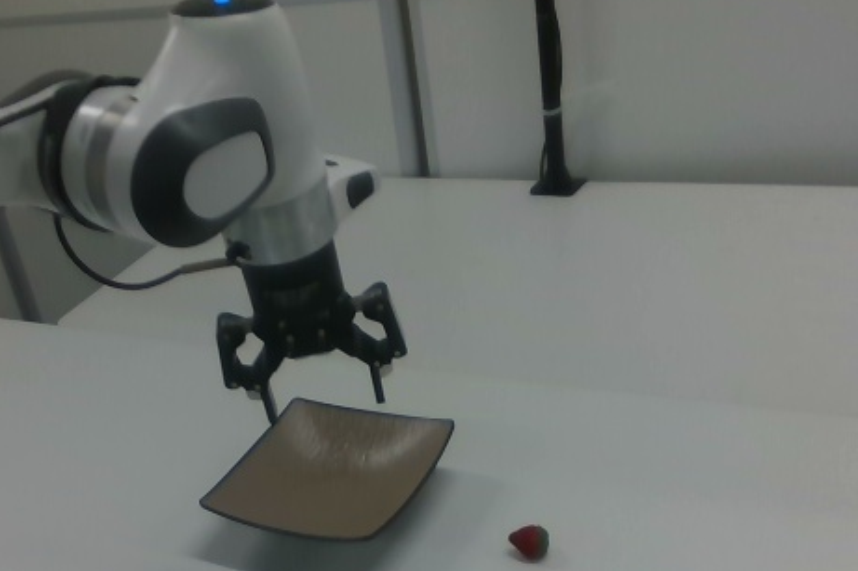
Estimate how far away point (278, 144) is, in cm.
76.6
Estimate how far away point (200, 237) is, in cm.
74.3
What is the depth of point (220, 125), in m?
0.711
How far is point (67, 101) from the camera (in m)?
0.748
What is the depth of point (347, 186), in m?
0.840
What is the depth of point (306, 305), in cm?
85.2
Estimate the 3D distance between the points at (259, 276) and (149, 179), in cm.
16.0
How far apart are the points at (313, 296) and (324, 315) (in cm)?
4.0
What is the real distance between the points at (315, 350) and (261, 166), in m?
0.204
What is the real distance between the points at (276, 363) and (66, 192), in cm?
23.2
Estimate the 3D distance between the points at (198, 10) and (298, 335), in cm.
26.9
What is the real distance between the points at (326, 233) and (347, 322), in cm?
9.1
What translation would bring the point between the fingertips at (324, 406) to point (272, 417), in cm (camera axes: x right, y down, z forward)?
-4.4, 0.9, -0.8
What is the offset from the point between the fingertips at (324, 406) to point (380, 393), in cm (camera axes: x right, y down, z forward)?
4.6, -1.1, -2.0
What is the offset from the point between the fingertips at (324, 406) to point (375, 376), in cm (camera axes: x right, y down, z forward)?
4.1, -2.4, -3.1
